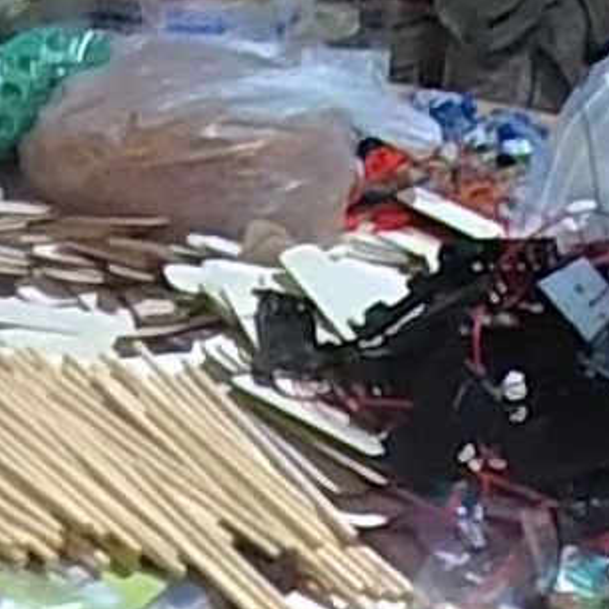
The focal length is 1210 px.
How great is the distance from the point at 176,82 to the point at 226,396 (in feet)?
1.151

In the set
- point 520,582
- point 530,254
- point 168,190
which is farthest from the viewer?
point 168,190

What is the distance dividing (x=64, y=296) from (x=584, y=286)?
0.326 metres

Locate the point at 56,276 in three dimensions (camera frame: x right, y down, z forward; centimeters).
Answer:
(-15.5, -1.8, 74.9)

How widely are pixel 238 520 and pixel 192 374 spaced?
0.389 feet

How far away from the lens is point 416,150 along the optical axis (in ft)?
3.317

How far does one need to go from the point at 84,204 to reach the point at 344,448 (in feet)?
1.225

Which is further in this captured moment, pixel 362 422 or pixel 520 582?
pixel 362 422

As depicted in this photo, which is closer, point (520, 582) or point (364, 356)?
point (520, 582)

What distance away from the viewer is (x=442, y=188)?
101.5 cm

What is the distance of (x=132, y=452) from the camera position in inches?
22.02

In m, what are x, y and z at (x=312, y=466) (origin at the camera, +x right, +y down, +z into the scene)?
(0.003, 0.077, 0.575)

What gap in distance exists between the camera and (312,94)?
91.5cm

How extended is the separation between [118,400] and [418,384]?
14.6 cm

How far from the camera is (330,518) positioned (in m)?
0.552

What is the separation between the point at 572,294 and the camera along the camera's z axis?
54.8 cm

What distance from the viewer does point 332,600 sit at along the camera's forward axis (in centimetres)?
52.6

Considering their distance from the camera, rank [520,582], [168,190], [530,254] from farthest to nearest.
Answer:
[168,190]
[530,254]
[520,582]

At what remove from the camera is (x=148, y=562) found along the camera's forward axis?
0.517 m

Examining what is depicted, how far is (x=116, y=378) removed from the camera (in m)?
0.602

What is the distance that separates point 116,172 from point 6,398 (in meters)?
0.306

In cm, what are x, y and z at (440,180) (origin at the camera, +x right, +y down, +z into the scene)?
(11.3, -10.3, 101.8)
